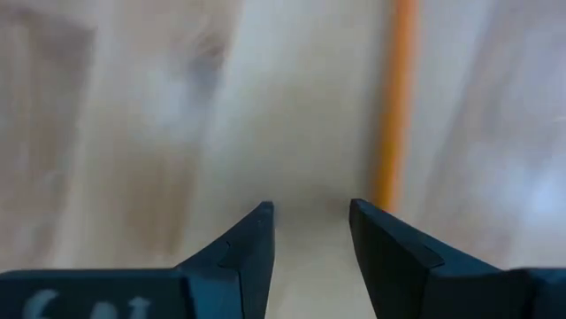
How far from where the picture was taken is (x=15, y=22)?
9.1cm

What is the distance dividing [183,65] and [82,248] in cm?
7.4

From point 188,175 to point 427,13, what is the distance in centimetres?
11.0

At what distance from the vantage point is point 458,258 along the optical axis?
2.45 inches

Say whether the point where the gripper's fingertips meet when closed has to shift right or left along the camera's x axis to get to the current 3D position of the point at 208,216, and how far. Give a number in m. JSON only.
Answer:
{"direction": "left", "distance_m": 0.039}

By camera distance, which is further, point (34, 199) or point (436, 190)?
point (436, 190)

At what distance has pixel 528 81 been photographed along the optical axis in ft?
0.392

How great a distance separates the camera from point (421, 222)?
0.117 m

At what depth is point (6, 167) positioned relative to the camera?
95 millimetres

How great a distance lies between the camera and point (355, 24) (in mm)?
107

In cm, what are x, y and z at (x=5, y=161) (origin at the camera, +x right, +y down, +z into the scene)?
(-9.3, 0.0, 9.4)

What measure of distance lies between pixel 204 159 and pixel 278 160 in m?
0.027

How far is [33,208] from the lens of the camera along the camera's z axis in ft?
0.317

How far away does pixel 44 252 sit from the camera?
98 millimetres

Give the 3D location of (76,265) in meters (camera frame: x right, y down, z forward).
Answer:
(-0.074, 0.036, 0.100)

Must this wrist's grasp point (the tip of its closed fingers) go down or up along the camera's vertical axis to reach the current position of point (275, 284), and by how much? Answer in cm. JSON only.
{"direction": "down", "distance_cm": 2.8}

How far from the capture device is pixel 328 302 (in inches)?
4.52

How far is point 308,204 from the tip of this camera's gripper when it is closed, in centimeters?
0.3

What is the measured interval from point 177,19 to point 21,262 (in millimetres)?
99

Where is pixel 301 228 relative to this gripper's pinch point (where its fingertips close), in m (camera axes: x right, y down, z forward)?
(-0.004, 0.006, 0.001)

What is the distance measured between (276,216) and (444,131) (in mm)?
76

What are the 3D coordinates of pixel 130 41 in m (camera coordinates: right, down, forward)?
(-0.053, -0.041, 0.096)
